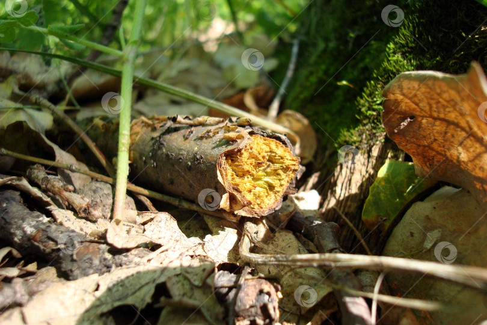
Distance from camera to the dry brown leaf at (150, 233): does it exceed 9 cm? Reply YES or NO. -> YES
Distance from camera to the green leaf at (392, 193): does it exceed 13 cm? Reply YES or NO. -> YES
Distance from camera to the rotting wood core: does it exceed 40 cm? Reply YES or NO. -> NO
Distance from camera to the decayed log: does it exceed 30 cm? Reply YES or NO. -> NO
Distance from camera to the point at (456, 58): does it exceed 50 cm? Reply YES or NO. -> NO
